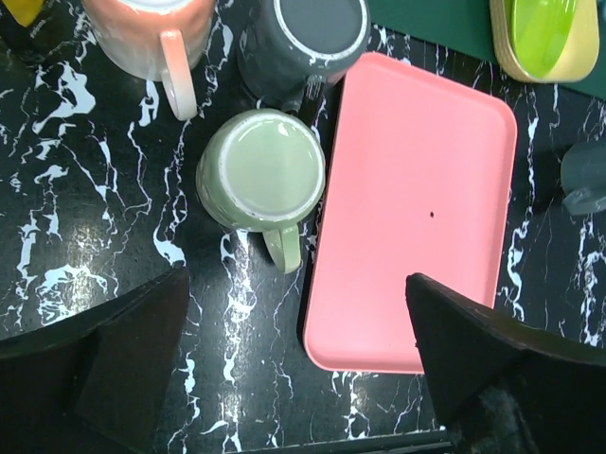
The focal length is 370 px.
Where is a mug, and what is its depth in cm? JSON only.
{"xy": [259, 172], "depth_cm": 23.9}
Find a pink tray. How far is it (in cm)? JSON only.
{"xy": [418, 196], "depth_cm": 38.5}
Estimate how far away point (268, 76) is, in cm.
28.4
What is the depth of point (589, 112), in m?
0.479
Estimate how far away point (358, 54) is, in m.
0.267
